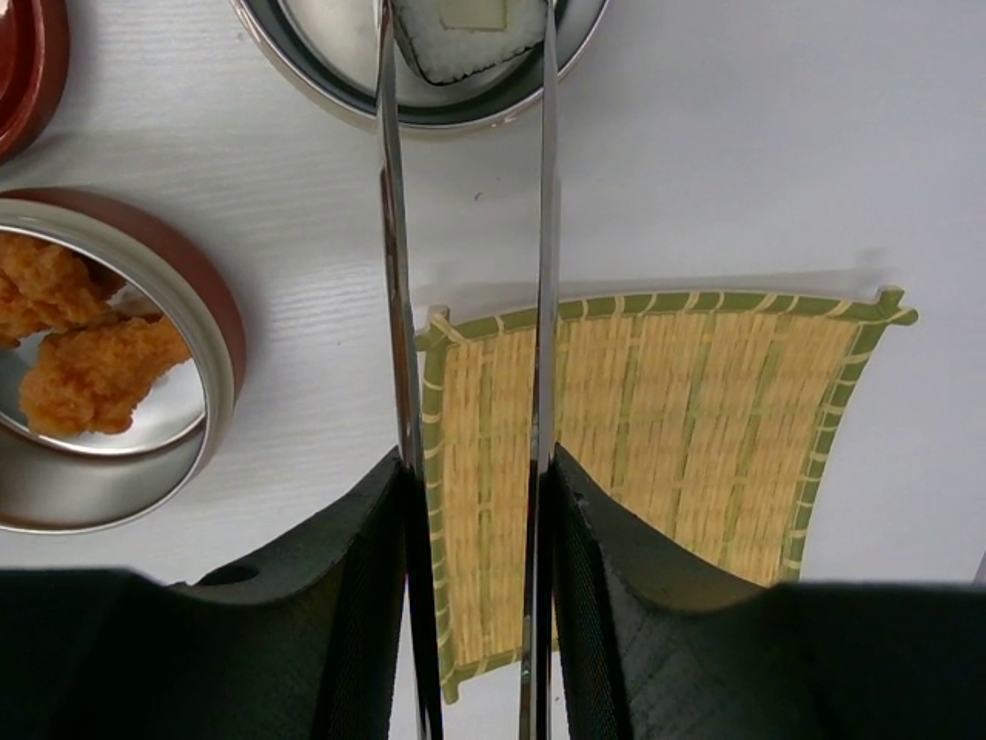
<question>Tell the distance of the fingers tips to the white sushi roll at (459, 33). A rough figure will do. Don't use digits.</question>
<answer>twelve centimetres</answer>
<question>gripper has to go right for the open silver tin at (332, 85)? Yes or no?</question>
<answer>no</answer>
<question>How much does the wrist need to advance for the fingertips to be even with the open silver tin at (332, 85)? A rough figure will do. Don't use digits.</question>
<answer>thirteen centimetres</answer>
<question>sideways offset the red-walled tin at (216, 332) vs gripper
A rough figure will do. Don't use digits.</question>
<answer>nine centimetres to the left</answer>
<question>Would a 14 centimetres advance of the TCP along its approach vector fall short of the red-walled tin at (216, 332)? Yes or no?</question>
<answer>no</answer>
